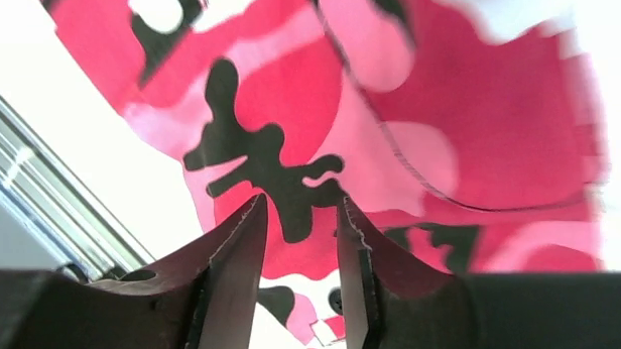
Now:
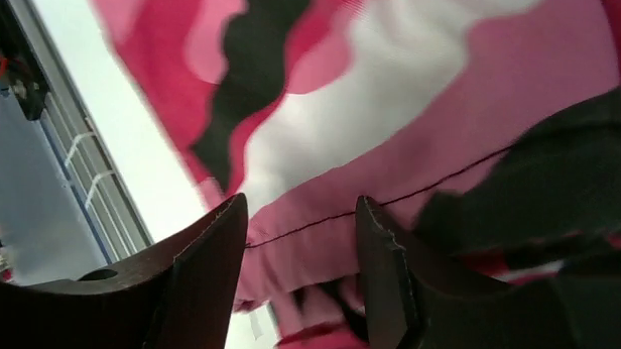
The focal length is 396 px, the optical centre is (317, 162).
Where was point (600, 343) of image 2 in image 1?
on the gripper
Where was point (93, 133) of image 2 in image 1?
out of view
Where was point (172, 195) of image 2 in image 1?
out of view
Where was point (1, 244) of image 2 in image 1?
out of view
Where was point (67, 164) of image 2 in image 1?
out of view
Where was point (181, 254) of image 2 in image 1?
on the gripper
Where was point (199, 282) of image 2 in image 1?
on the gripper
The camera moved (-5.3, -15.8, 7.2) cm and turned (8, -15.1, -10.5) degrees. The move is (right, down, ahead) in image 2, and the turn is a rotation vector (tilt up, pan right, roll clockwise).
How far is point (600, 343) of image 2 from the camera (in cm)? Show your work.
Match in image 1: it moves with the camera, so can't triangulate
Depth: about 3.0 cm
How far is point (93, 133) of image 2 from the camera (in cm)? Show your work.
Match in image 1: out of view, so can't triangulate
Depth: about 34.4 cm
